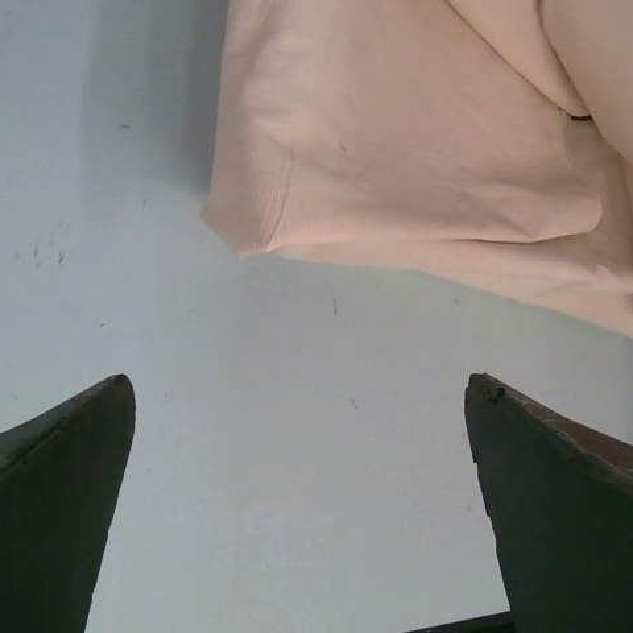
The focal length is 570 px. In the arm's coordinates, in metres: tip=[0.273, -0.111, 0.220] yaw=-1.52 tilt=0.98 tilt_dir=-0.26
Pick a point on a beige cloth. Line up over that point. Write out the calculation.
Beige cloth: at (408, 158)
Where the gripper would land: (156, 358)
Offset right in the picture ~ 0.147 m
Offset up in the picture ~ 0.126 m
Picture right, in the arm's axes = (cos(yaw), sin(yaw)) = (cos(-1.52), sin(-1.52)) = (0.051, -0.999)
Picture up, in the arm's axes = (-sin(yaw), cos(yaw)) = (0.999, 0.051)
Move = offset right * picture right + offset up * picture up = 0.147 * (0.051, -0.999) + 0.126 * (0.999, 0.051) = (0.133, -0.140) m
New position = tip + move = (0.273, -0.111) + (0.133, -0.140) = (0.406, -0.251) m
Distance to move = sqrt(0.133**2 + (-0.140)**2) = 0.193 m
Lined up already (within 0.02 m)? 0.193 >= 0.02, so no
